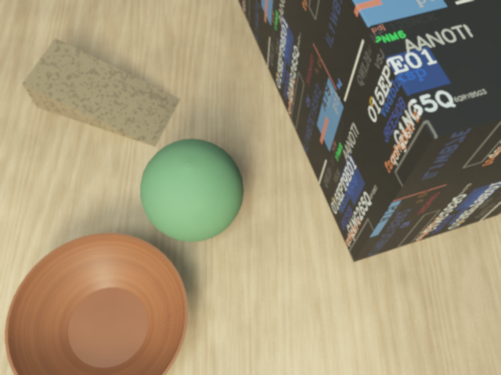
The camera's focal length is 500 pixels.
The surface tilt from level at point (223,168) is 39 deg.
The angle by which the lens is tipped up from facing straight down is 27 deg.
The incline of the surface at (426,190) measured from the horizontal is 90 deg.
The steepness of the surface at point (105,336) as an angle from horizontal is 0 deg.
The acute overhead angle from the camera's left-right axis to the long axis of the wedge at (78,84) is 20 deg.
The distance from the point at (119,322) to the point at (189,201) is 79 mm.
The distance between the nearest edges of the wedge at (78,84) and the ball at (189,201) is 32 mm.
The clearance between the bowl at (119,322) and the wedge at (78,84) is 75 mm.
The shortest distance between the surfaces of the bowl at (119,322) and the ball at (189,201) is 9 mm.
